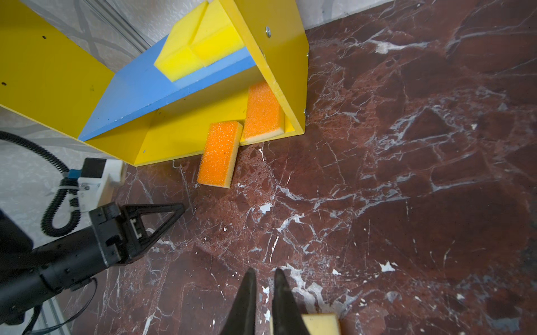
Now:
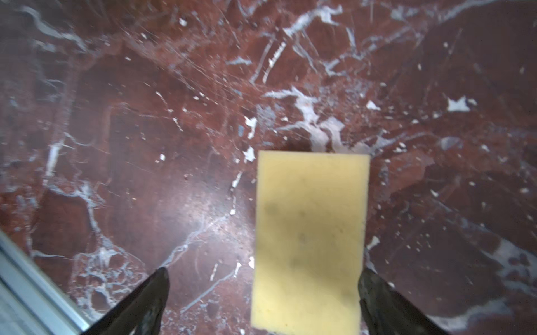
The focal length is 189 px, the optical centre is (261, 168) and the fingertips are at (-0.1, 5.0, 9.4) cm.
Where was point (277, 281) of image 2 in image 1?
out of view
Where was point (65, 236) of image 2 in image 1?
out of view
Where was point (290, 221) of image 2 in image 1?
out of view
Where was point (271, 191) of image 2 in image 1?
out of view
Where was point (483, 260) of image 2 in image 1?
out of view
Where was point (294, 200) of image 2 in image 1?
out of view
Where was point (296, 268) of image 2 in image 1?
out of view
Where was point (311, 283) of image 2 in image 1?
out of view
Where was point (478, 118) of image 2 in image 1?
[403, 275]
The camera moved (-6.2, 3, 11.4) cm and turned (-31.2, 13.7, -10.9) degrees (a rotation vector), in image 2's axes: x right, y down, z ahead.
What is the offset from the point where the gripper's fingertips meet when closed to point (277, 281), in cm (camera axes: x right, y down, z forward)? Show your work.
Match in image 1: out of view, so can't triangulate
Depth ≈ 12.8 cm
Right of the camera ≈ 1.1 cm
Down from the camera ≈ 7.2 cm
From the fingertips = (right, down, depth) - fingertips = (1.1, 7.2, 12.8) - (-0.1, 5.0, 9.4) = (1.2, 2.2, 3.4) cm
Between the fingers? no
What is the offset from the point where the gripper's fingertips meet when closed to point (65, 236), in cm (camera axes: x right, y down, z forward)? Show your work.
Match in image 1: out of view, so can't triangulate
Depth ≈ 20.3 cm
Right of the camera ≈ -21.1 cm
Down from the camera ≈ 6.8 cm
From the fingertips = (right, down, depth) - fingertips = (-21.1, 6.8, 20.3) - (-0.1, 5.0, 9.4) = (-21.0, 1.8, 10.9) cm
Between the fingers? no
